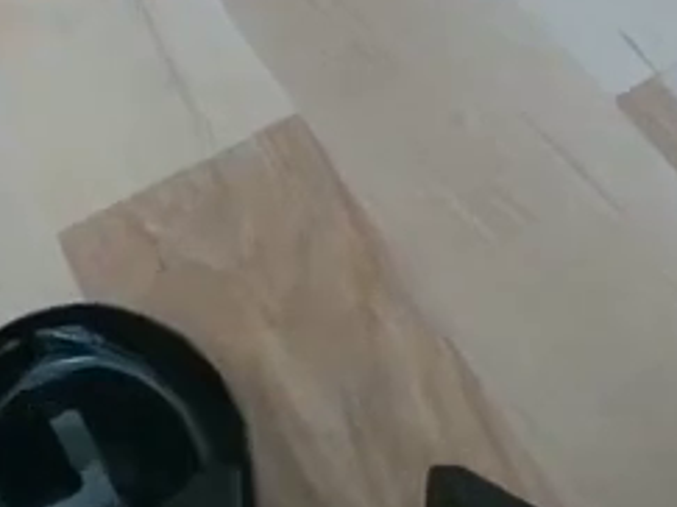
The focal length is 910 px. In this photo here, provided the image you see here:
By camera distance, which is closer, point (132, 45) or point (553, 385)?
point (553, 385)

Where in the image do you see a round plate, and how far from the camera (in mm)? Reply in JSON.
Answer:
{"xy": [57, 466], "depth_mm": 121}

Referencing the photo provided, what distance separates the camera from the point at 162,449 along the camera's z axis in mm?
121

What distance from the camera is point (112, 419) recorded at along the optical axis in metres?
0.123

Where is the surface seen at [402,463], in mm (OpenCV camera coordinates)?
(9, 30, 126)

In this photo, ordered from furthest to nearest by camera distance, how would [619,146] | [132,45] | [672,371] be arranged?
[132,45]
[619,146]
[672,371]

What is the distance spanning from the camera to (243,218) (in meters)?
0.150

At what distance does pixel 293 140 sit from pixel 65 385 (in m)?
0.058

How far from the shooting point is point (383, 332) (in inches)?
5.37

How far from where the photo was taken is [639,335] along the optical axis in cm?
13.2

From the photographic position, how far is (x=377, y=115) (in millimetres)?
157

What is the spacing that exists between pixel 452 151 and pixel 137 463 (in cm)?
7.2

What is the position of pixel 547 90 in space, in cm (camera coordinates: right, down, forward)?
(3.4, -2.6, 15.6)

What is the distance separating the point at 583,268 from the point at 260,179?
0.054 metres

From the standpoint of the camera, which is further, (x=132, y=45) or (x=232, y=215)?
(x=132, y=45)

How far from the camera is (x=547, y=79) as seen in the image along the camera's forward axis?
15.8cm

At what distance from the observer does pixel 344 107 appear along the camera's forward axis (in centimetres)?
15.9
